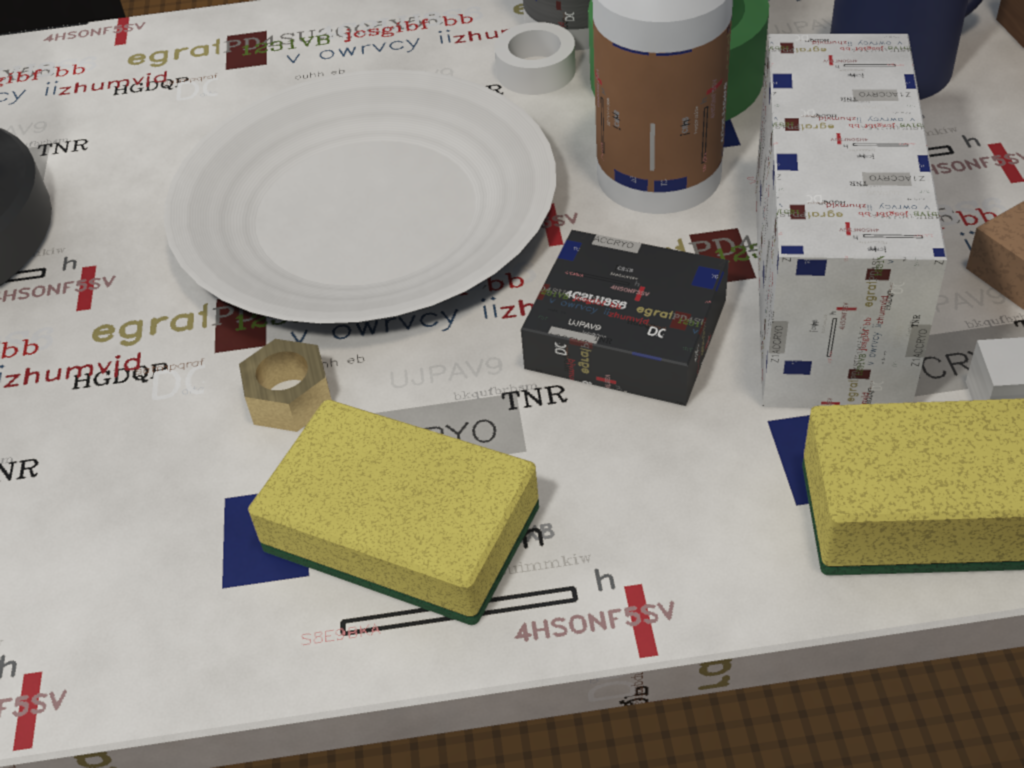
The 3D distance between the sponge located at 398,510 and the plate located at 360,196 comes to 24.3 cm.
From the viewpoint of this photo, the nut located at 278,370 is 63.2 cm away.
Comparing the box located at 844,222 and pixel 515,26, the smaller distance from the camera belongs to the box located at 844,222.
